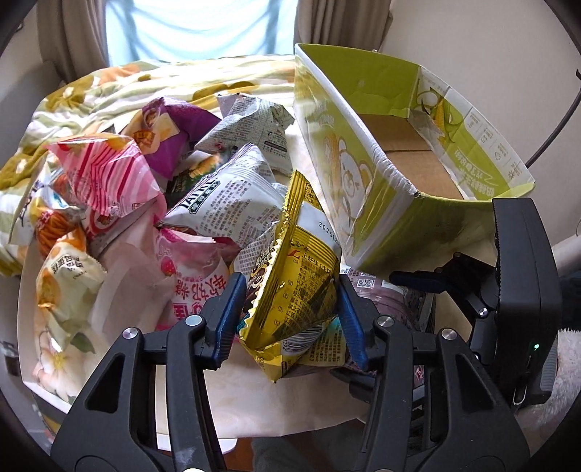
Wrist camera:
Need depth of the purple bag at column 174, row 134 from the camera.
about 224 millimetres
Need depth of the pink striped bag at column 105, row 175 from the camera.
about 123 millimetres
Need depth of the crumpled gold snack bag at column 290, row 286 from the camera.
about 96 millimetres
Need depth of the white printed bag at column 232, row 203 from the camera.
about 162 millimetres
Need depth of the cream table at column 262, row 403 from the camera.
about 145 millimetres
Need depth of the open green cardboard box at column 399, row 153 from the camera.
about 329 millimetres
